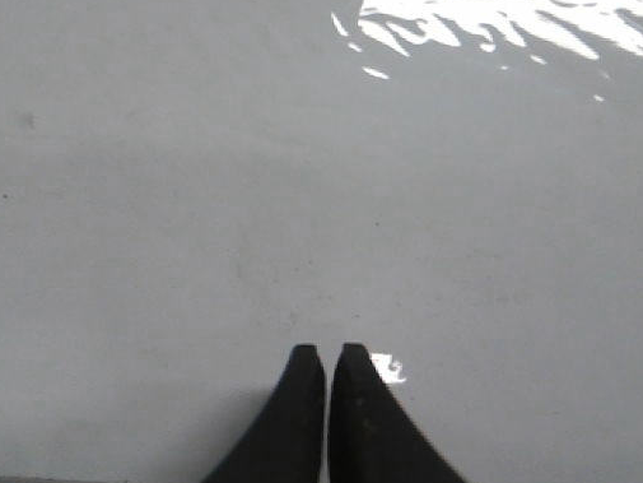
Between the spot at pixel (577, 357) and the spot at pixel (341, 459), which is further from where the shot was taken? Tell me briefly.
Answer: The spot at pixel (577, 357) sits farther back.
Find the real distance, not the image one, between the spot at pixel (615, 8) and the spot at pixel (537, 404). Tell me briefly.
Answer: About 3.9 inches apart.
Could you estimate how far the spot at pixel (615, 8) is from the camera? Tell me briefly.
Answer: The depth is 6.0 inches.
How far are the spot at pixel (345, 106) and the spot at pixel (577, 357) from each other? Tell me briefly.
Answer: Estimated: 3.0 inches.
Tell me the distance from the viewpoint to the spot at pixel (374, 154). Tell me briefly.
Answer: About 5.6 inches from the camera.
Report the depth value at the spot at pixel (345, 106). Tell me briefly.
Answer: Looks like 5.6 inches.
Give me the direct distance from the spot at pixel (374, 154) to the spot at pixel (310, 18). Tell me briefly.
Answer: About 1.5 inches, straight-line.
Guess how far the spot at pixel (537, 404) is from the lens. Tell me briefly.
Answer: Roughly 5.4 inches.
